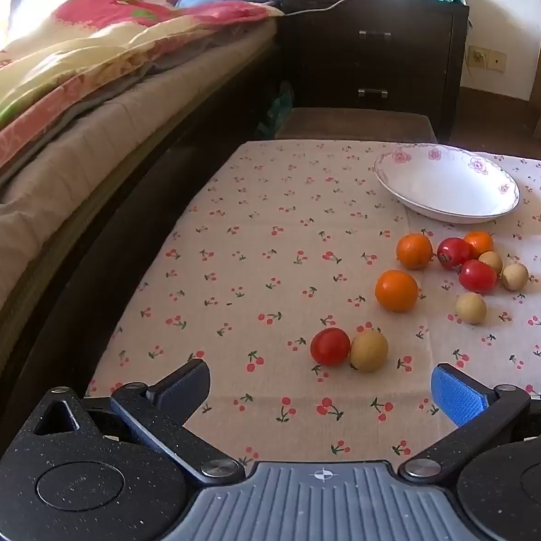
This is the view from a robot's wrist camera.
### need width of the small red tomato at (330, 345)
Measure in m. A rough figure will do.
about 0.03 m

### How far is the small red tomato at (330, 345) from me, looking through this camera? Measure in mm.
about 246 mm

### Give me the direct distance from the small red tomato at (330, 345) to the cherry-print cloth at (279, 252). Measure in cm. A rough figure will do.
about 13 cm

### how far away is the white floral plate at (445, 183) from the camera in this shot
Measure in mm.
about 430 mm

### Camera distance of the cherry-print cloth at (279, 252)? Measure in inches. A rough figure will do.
about 13 in

